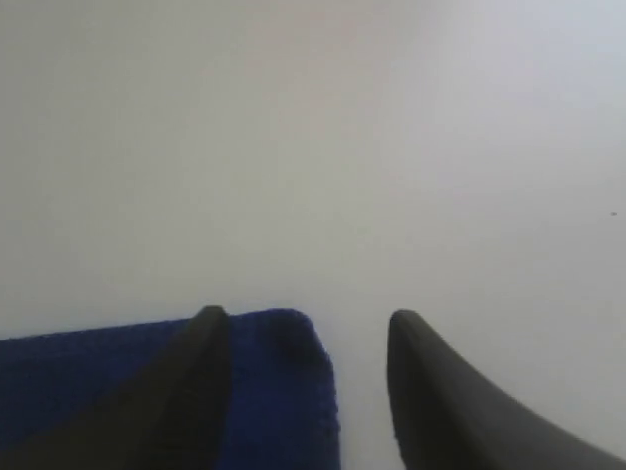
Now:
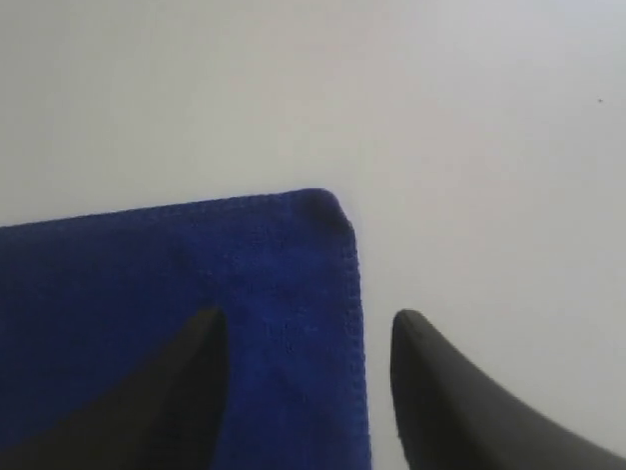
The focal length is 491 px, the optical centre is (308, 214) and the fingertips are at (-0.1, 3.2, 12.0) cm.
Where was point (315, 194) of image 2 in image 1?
[285, 316]
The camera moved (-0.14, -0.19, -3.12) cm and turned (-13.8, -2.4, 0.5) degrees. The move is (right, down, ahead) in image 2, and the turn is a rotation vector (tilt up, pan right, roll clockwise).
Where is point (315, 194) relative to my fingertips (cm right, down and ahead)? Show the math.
Match in image 1: (285, 316)
Lens distortion: small
With the camera's turn undone = (285, 316) rotated by (13.8, 2.4, -0.5) degrees = (306, 196)
Parallax in x = 306 - 315 = -9 px, too small to triangulate
Estimated depth ~ 18.9 cm
Right of the camera = (x - centre x) * depth / focal length = (315 - 308) * 18.9 / 491 = 0.3 cm
Down from the camera = (y - centre y) * depth / focal length = (194 - 214) * 18.9 / 491 = -0.8 cm
From the fingertips = (right, down, depth) - fingertips = (0.3, -0.8, 18.9) - (-0.1, 3.2, 12.0) = (0.4, -4.0, 6.9) cm
Between the fingers? no
